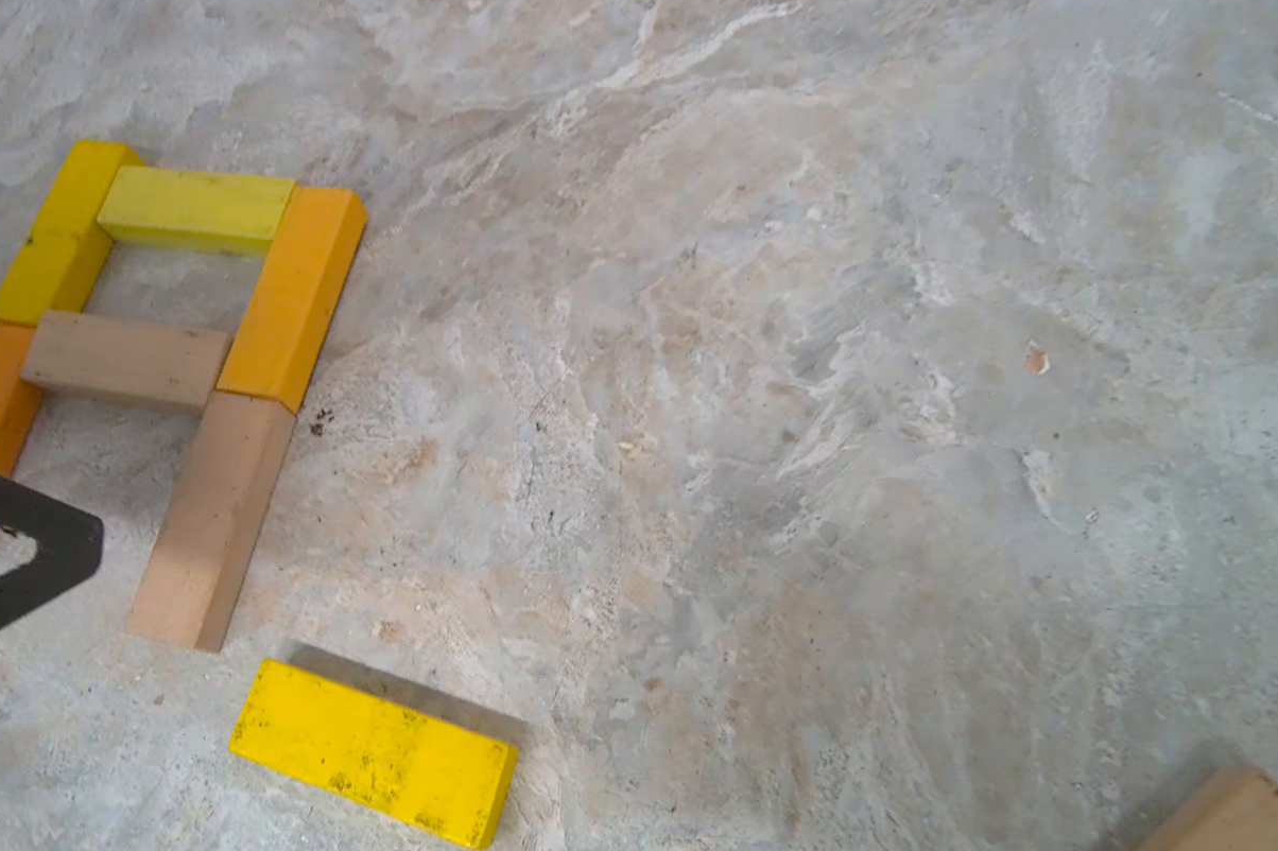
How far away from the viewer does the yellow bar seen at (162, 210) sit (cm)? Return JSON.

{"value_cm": 32.0}

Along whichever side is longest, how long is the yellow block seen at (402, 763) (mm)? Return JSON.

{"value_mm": 93}

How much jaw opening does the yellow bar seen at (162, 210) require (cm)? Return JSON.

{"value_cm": 3.4}

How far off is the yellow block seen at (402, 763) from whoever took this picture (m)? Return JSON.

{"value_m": 0.227}

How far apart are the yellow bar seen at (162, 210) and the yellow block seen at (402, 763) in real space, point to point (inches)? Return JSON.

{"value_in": 10.0}

